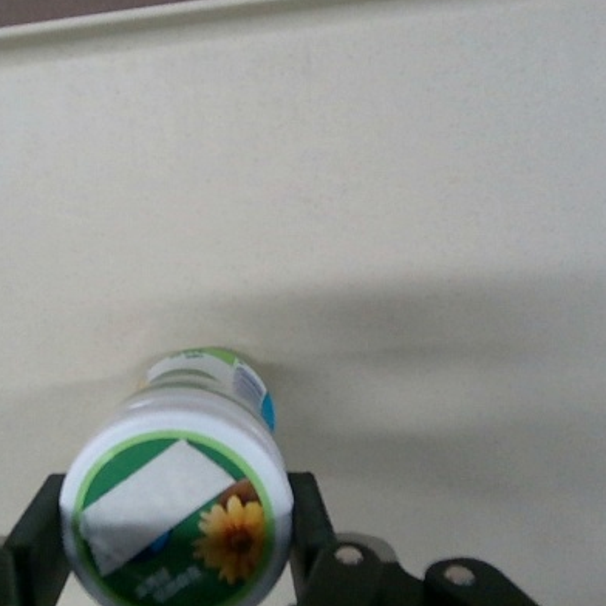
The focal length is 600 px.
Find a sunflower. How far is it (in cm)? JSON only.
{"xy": [232, 543], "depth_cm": 13.6}
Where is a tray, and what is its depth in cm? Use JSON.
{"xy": [418, 189], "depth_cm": 21.2}
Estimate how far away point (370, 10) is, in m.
0.206
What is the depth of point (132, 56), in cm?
21.2
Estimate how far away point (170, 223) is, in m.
0.218
